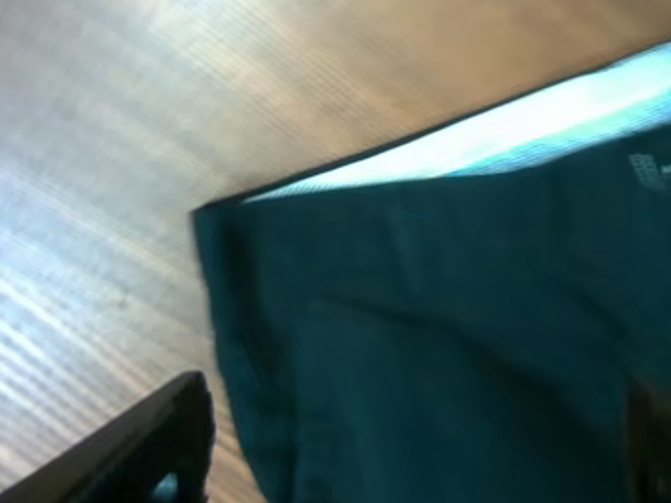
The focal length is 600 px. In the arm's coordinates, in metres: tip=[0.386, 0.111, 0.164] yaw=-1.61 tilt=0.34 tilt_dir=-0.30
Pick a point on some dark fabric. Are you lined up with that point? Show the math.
Dark fabric: pixel (447, 308)
Going straight down, the gripper lands at: (382, 215)
Offset right in the image ≈ 0.030 m
Offset up in the image ≈ -0.044 m
Image right, in the arm's axes = (cos(yaw), sin(yaw)) = (cos(-1.61), sin(-1.61)) = (-0.039, -0.999)
Image up, in the arm's axes = (-sin(yaw), cos(yaw)) = (0.999, -0.039)
Move = offset right × image right + offset up × image up = 0.030 × (-0.039, -0.999) + (-0.044) × (0.999, -0.039) = (-0.045, -0.028) m
Target = tip + move = (0.386, 0.111) + (-0.045, -0.028) = (0.341, 0.083) m
Distance to move = √((-0.045)² + (-0.028)²) = 0.053 m
Lined up (within 0.02 m)? 0.053 ≥ 0.02, so no
